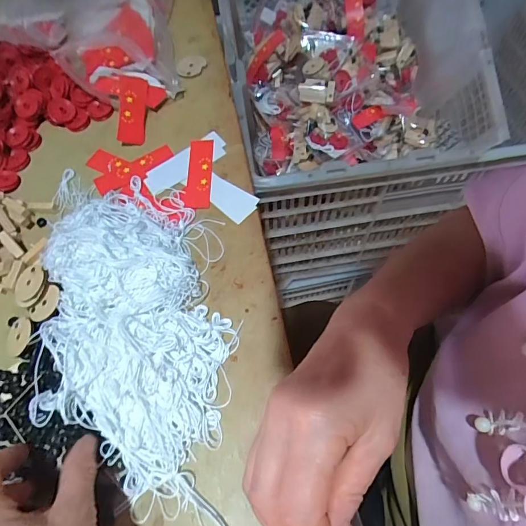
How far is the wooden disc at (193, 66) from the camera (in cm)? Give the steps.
Endpoints: (176, 66), (207, 66)
Real span ≈ 3.8 cm
Span in the image = 207 - 176 = 31 px
Focal length ≈ 380 px
Depth = focal length · real span / span in the image = 380 · 3.8 / 31 = 46.6 cm
